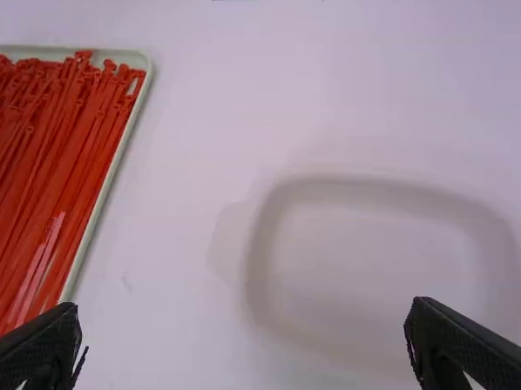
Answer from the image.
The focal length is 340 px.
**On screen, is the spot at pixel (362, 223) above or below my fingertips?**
above

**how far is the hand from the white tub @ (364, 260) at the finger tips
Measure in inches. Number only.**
8.0

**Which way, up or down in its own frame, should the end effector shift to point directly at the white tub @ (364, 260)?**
down

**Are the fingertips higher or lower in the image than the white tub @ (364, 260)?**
lower

